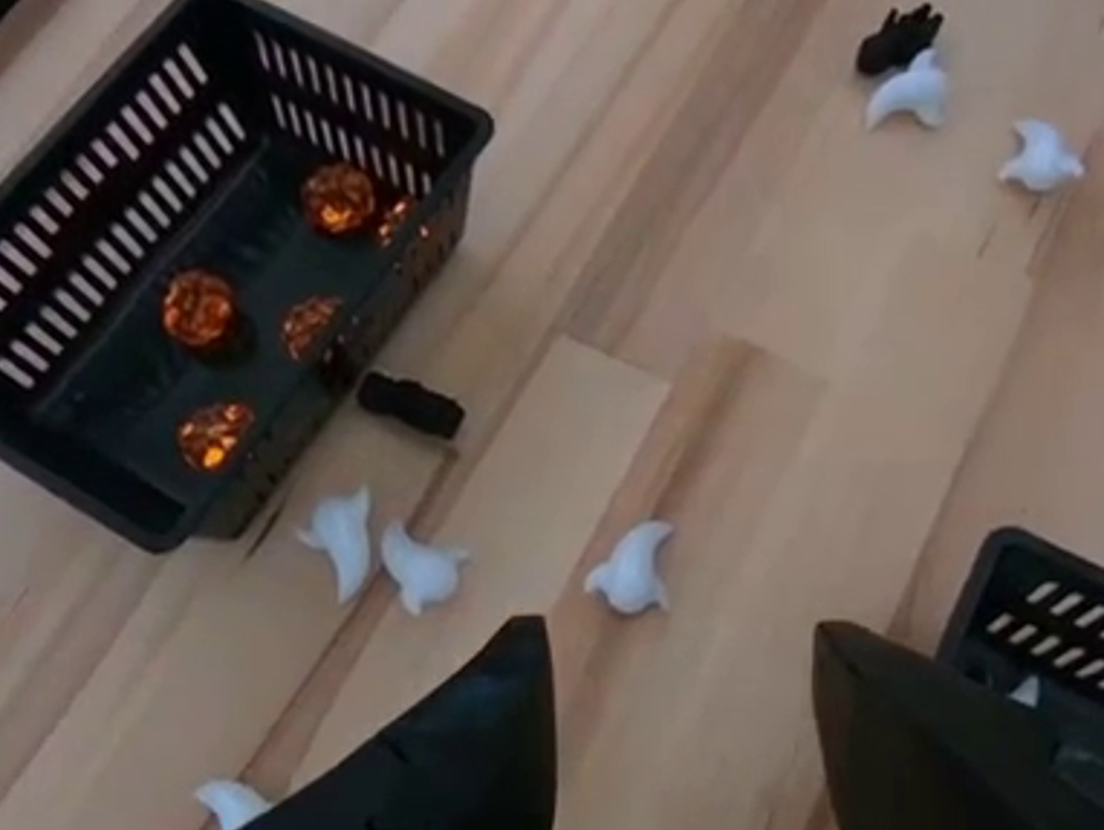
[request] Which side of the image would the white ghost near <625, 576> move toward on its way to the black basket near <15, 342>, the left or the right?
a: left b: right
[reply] a
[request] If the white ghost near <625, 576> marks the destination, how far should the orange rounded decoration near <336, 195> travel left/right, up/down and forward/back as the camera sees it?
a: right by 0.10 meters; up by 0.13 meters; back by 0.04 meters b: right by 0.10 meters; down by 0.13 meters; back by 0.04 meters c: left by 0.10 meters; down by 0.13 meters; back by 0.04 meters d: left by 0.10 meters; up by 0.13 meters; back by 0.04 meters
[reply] b
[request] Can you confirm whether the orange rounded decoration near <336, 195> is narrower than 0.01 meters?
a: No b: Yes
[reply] a
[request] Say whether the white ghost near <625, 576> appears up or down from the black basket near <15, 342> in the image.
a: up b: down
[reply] b
